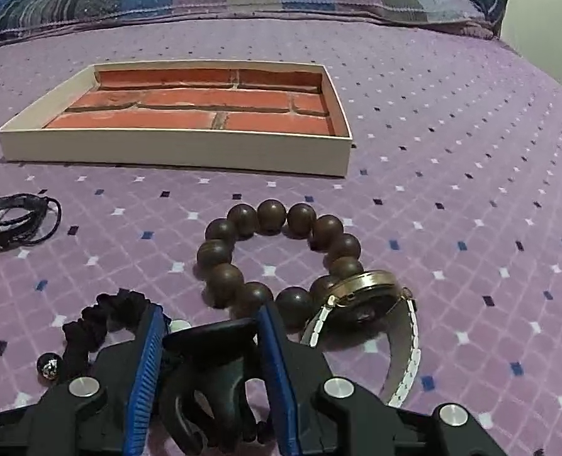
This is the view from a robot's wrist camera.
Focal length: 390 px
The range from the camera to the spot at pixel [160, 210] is 263 millimeters.
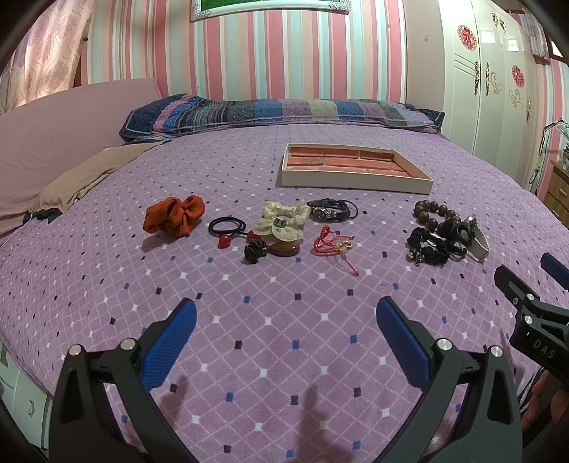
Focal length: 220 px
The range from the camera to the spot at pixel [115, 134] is 1001 millimeters.
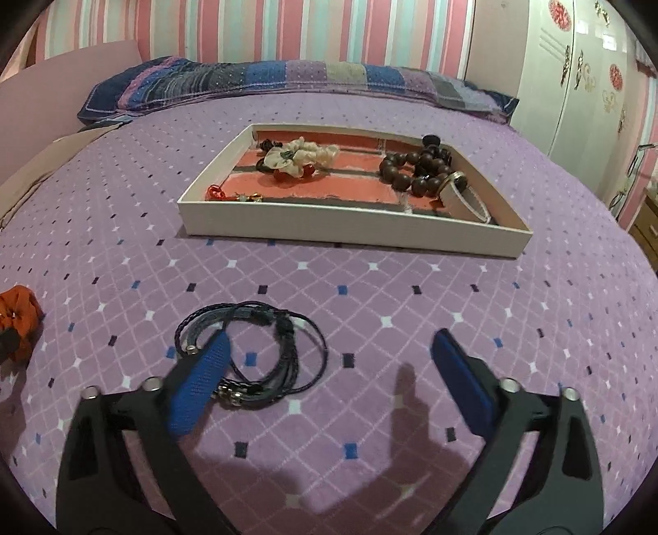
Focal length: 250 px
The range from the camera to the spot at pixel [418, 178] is 270 millimeters.
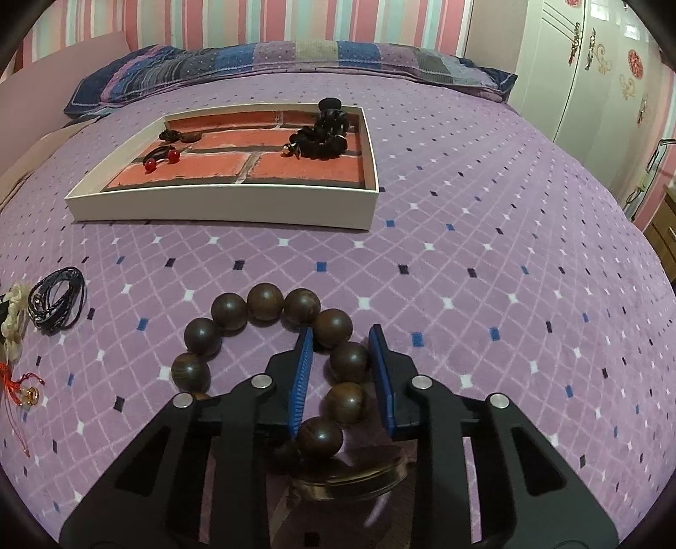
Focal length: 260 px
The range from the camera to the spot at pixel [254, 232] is 181 millimeters.
